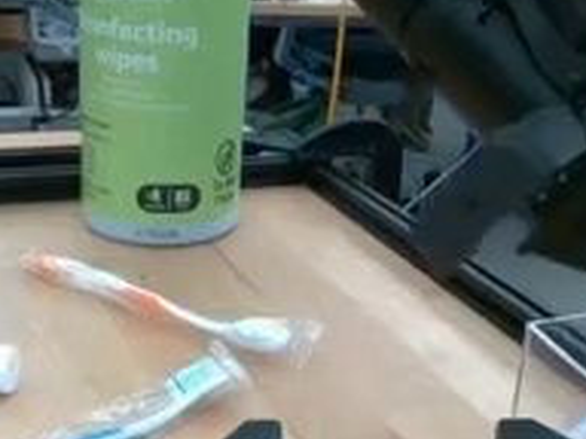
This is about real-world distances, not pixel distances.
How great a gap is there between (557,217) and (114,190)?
36.1cm

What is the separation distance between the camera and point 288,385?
0.488m

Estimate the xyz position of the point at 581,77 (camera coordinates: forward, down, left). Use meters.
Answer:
(0.339, -0.047, -0.097)

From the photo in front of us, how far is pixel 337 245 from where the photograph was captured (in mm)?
677

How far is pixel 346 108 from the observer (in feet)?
9.620

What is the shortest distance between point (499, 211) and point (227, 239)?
39.7 centimetres

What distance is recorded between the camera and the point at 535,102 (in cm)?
34.2

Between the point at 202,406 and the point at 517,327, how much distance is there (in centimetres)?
19.4

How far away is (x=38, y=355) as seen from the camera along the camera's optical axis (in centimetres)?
50.0

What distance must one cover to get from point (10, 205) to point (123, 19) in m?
0.181

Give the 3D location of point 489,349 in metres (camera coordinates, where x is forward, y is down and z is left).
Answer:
(0.544, 0.072, -0.109)

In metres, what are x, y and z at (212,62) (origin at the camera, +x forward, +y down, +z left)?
(0.618, -0.096, 0.049)

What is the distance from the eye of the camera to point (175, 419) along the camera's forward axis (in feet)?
1.475

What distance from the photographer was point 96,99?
2.063 ft

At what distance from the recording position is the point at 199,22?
60.3 centimetres

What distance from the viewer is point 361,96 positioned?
2936 millimetres
